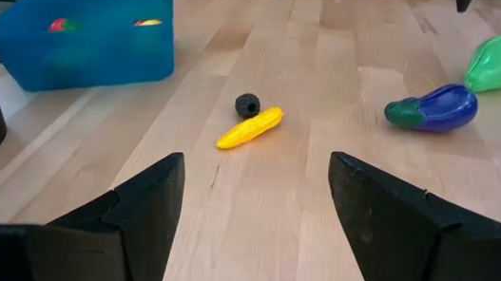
how far is the purple eggplant at <439, 112> off the gripper centerline, left or right, in inches? Close to 6.5 inches to the right.
Check the distance from my fingertips to the small dark ball at <246, 102>. Give it in inches. About 6.6 inches straight-line.
Along the gripper's pointing direction, would the purple eggplant at <439, 112> lie beyond a 9.1 inches advance? (yes/no) No
